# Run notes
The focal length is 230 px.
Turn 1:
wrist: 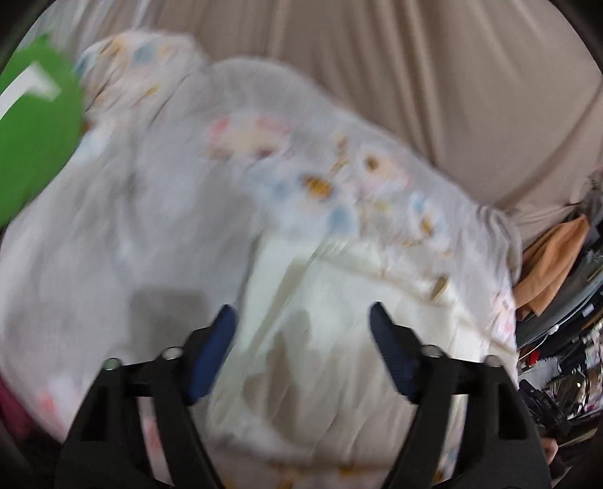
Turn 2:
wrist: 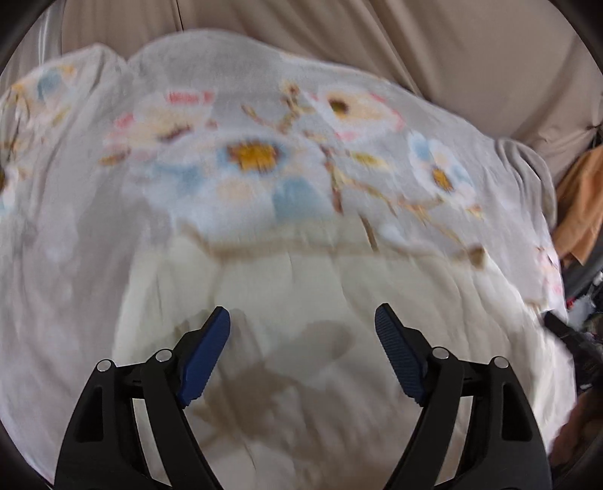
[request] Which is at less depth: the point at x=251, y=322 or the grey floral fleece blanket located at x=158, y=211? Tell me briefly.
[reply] It's the point at x=251, y=322.
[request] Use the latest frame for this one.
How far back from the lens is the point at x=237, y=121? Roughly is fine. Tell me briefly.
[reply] It's 29 centimetres away.
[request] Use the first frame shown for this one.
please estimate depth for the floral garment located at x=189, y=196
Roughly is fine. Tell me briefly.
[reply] Roughly 30 centimetres from the viewpoint.
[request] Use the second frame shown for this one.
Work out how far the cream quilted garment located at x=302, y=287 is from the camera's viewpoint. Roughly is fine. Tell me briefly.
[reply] Roughly 17 centimetres from the viewpoint.
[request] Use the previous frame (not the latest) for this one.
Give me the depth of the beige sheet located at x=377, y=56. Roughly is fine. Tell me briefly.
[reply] 42 centimetres or so.
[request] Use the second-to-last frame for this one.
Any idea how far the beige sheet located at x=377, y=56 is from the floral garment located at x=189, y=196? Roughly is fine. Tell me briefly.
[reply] About 56 centimetres apart.
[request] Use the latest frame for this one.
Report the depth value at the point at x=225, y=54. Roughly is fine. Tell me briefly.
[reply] 33 centimetres.
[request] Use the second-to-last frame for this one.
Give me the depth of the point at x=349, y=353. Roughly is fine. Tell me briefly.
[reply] 26 centimetres, roughly.
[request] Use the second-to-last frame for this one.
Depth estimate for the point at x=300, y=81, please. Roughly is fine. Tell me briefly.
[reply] Roughly 52 centimetres.
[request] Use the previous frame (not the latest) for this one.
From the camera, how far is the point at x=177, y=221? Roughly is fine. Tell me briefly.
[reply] Depth: 27 centimetres.
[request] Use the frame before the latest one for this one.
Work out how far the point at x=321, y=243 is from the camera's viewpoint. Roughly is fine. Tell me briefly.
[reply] The point at x=321, y=243 sits about 33 centimetres away.
